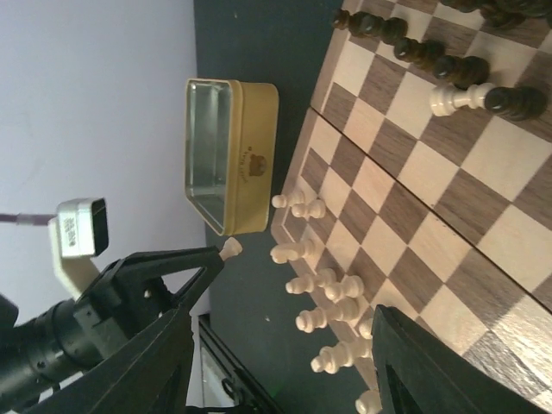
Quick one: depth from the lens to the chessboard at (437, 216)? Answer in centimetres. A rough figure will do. About 19 cm.
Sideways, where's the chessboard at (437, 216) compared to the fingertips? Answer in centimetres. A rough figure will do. 9 cm right.
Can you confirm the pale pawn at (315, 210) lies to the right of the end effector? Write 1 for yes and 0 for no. 1
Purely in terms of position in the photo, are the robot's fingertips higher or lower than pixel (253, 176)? Lower.
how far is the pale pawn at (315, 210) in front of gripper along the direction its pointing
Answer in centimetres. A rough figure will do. About 18 cm.
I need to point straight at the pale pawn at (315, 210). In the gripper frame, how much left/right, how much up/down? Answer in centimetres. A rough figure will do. 3 cm right, 5 cm down.
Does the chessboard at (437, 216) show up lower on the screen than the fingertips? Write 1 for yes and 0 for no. 0.
